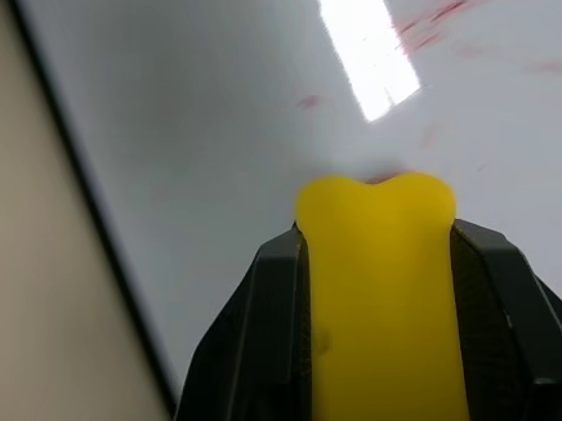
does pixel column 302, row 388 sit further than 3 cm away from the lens Yes
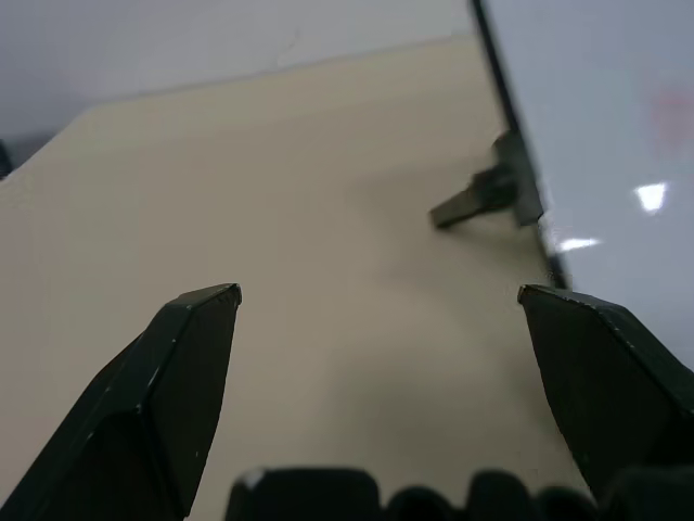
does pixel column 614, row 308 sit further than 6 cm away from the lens Yes
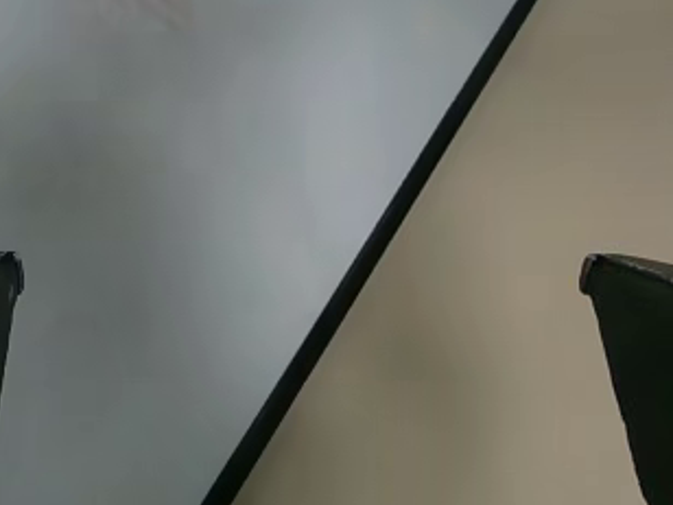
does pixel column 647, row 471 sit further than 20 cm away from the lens No
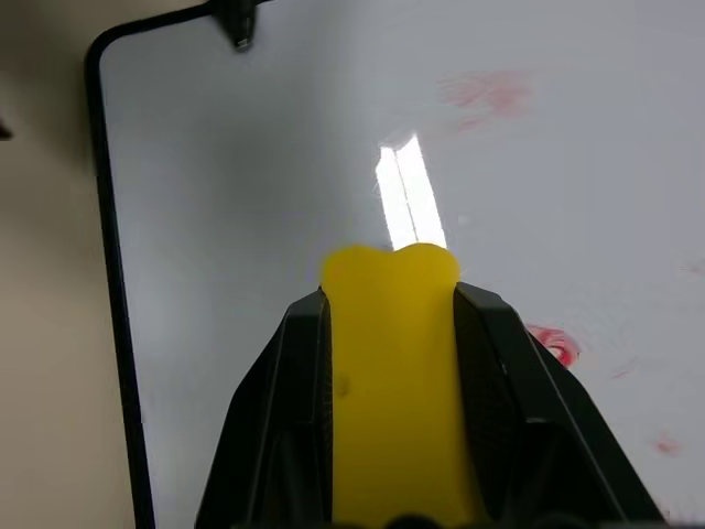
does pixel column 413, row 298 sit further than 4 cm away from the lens Yes
